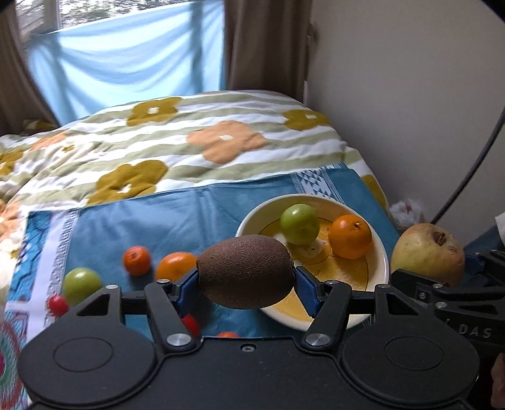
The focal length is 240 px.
(1) Grasp planning: width of the brown kiwi? [mm] Roughly is fine. Answer in JSON.
Solution: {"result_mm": 55}
(2) Where along the depth axis is the brown kiwi, counting from the camera? [mm] Roughly is fine. Answer in JSON.
Solution: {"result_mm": 124}
